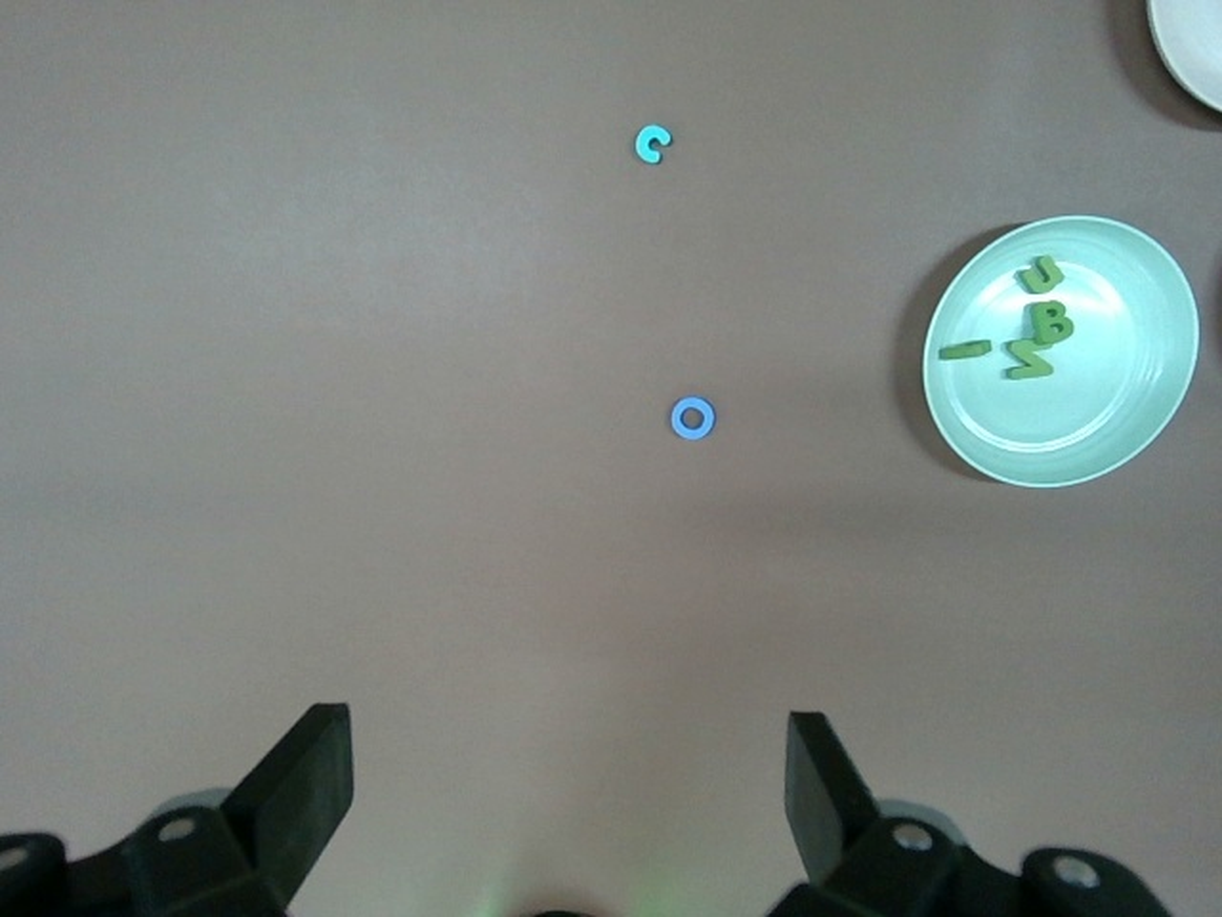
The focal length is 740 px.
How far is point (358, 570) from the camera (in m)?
0.62
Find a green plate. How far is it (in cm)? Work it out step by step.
Position in the image: (1058, 428)
Edges: (971, 261), (1150, 440)
Span in pixels = sqrt((1150 - 971)**2 + (440 - 261)**2) = 253 px
Physical span ~ 19.5 cm
Distance from the camera = focal length * physical span / span in pixels = 740 * 19.5 / 253 = 57.0 cm
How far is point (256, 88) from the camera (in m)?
0.54
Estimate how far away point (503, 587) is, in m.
0.62
